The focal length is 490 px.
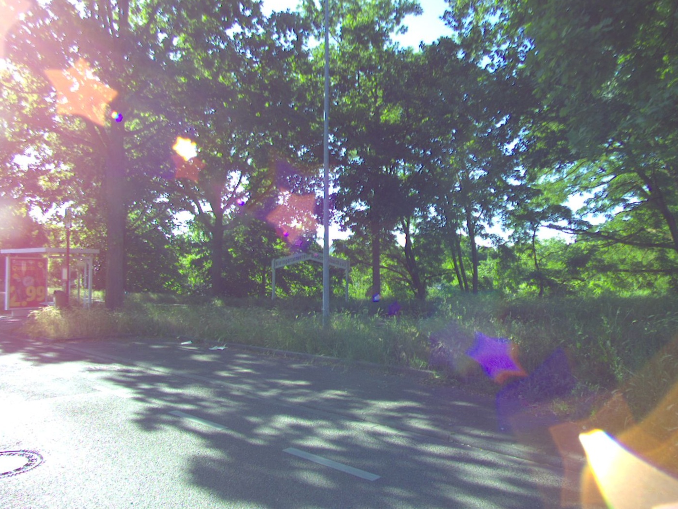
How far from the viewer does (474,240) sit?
71.3 feet

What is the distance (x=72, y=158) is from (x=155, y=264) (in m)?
9.53

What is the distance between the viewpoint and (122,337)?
461 inches

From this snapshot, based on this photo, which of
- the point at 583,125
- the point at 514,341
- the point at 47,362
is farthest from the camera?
the point at 47,362

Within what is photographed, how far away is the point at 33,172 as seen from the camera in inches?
937

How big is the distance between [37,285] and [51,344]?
821cm

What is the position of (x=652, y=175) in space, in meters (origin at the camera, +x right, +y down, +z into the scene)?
(12.55, -3.05, 19.74)

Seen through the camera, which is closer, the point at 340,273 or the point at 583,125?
the point at 583,125

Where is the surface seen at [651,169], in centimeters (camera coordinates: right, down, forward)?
(1097, -289, 1728)

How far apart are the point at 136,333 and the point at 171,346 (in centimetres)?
159

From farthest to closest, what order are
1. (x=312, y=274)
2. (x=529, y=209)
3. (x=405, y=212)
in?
(x=312, y=274)
(x=529, y=209)
(x=405, y=212)

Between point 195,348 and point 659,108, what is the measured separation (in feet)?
31.1

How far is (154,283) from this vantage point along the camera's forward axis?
3087 centimetres

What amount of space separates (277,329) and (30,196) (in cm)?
1751

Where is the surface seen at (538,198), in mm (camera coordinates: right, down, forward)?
(9813, -2675, 24138)

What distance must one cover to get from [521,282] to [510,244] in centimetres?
247

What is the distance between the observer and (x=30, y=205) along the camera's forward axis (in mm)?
26452

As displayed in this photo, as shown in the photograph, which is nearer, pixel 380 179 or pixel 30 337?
pixel 30 337

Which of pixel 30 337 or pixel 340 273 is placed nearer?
pixel 30 337

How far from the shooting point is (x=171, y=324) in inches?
484

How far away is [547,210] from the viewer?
840 inches

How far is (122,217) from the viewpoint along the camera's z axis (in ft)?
44.8

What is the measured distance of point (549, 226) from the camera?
20311mm
